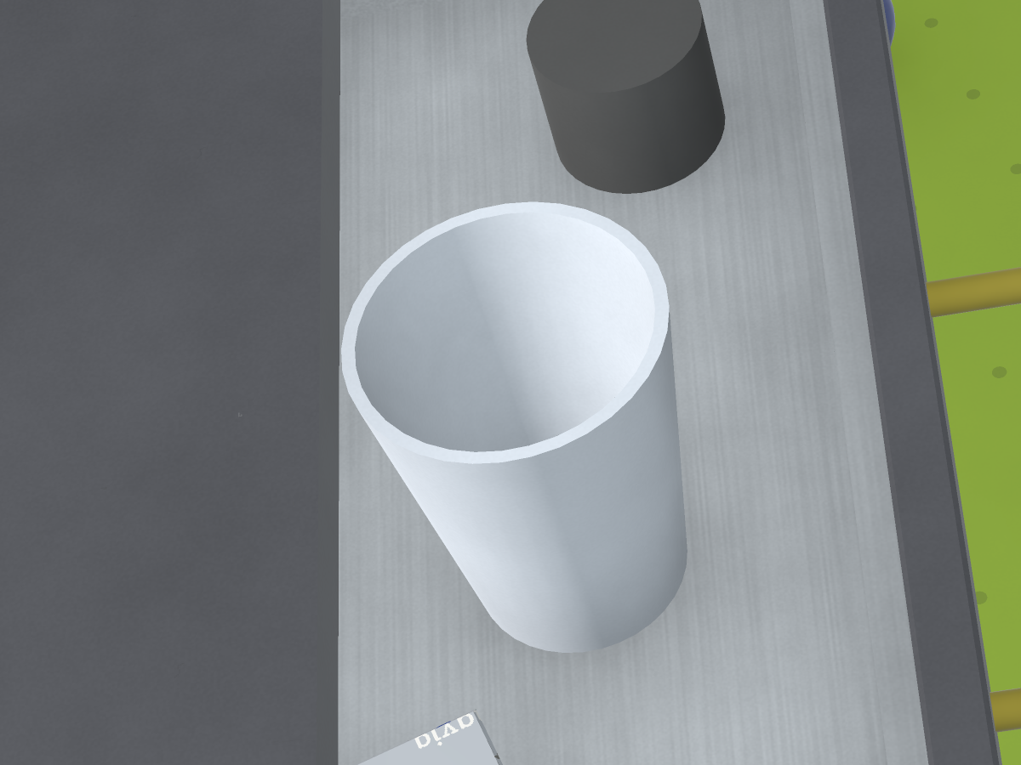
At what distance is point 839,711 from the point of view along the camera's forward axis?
677 millimetres

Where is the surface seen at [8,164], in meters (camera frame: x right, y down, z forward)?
(-0.106, -0.046, 0.649)

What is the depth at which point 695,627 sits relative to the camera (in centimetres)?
69.9

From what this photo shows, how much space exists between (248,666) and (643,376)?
120mm

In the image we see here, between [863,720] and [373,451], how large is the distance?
0.478 ft

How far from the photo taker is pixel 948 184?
38.05 inches

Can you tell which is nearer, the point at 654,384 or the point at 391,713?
the point at 654,384

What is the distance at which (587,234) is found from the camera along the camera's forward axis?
2.186 ft

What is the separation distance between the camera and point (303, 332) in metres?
0.602

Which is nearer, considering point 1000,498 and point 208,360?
point 208,360

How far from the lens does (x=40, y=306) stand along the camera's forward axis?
0.622 meters

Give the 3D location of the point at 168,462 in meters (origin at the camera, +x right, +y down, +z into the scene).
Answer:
(-0.065, 0.015, 0.589)

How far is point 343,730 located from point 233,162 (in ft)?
0.467

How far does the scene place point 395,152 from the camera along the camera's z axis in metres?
0.812

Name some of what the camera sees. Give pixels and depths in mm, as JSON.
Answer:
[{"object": "cylinder", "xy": [627, 89], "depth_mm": 755}]

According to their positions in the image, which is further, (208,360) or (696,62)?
(696,62)

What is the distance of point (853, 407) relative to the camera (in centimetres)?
61.2

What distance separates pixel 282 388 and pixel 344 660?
135 millimetres
